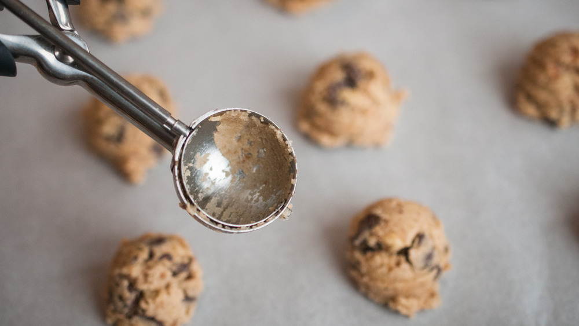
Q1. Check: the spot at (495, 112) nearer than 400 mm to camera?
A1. Yes.

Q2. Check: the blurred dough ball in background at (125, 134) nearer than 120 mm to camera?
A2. No.

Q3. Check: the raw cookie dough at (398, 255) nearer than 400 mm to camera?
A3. Yes.

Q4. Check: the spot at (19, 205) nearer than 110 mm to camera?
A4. No.

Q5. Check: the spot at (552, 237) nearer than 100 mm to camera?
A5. No.

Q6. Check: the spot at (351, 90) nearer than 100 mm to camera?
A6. No.

